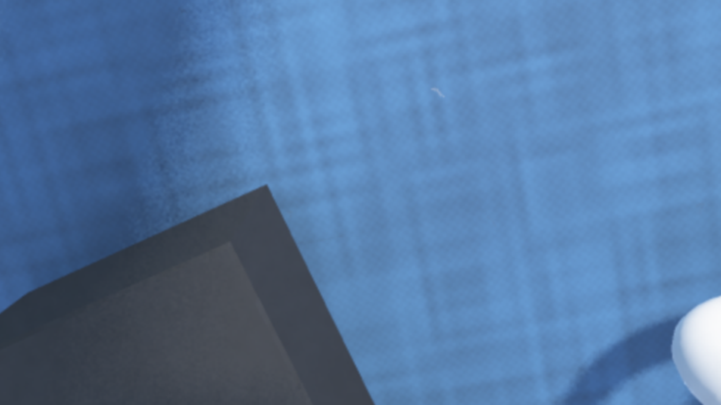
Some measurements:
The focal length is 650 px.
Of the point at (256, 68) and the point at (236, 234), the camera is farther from the point at (256, 68).
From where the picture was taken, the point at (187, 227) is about 15.2 cm away.
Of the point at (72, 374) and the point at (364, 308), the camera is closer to the point at (72, 374).
